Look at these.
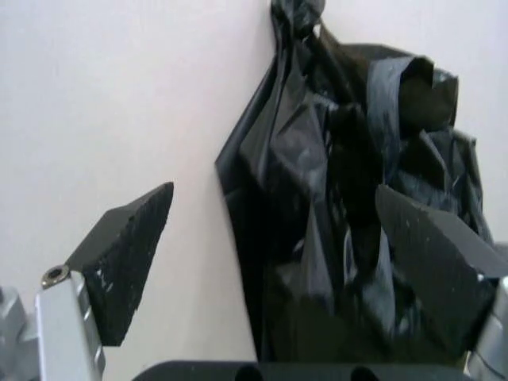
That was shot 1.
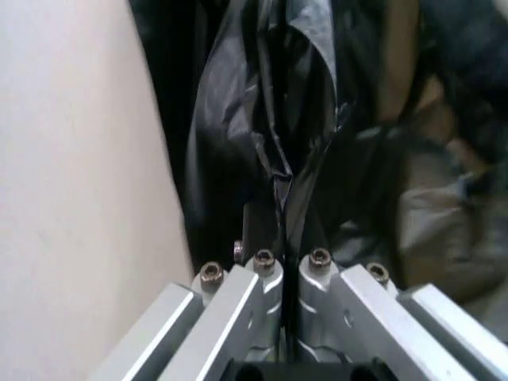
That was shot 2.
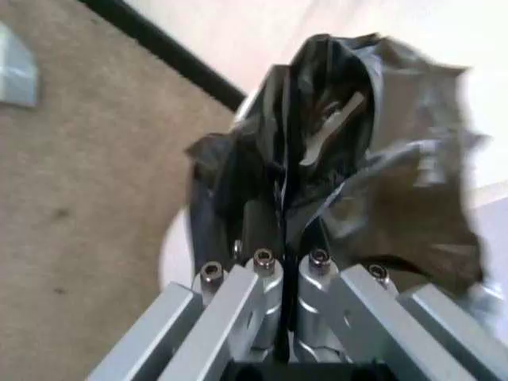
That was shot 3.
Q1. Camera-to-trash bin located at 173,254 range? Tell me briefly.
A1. 40.9 centimeters.

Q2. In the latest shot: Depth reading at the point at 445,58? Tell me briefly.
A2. Depth: 52.5 centimeters.

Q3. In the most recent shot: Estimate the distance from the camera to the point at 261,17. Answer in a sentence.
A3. It's roughly 51.0 centimeters from the lens.

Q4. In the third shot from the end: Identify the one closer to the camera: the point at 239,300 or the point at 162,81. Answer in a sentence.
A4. That would be the point at 162,81.

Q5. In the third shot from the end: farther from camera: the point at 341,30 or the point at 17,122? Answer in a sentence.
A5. The point at 341,30 is more distant.

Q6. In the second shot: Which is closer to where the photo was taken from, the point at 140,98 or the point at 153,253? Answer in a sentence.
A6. Pretty sure it's the point at 140,98.

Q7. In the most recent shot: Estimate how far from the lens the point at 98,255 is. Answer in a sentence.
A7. It's roughly 39.7 centimeters from the lens.

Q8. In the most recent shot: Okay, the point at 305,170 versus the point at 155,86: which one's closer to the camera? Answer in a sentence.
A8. The point at 305,170 is closer.

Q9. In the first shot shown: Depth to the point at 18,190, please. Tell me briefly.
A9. Roughly 30.5 centimeters from the viewpoint.

